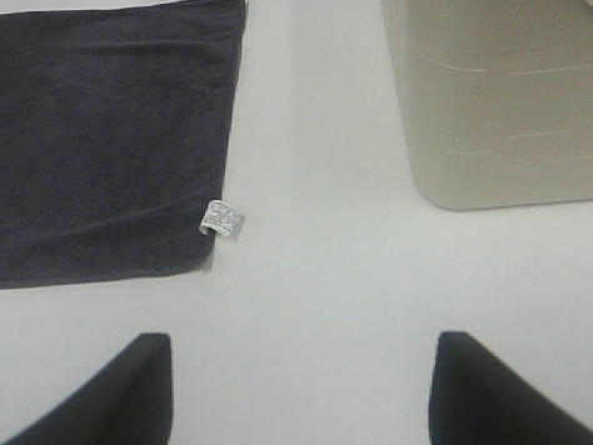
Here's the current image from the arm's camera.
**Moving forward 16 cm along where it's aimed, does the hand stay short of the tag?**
yes

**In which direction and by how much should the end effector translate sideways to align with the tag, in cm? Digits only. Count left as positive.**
+5.3

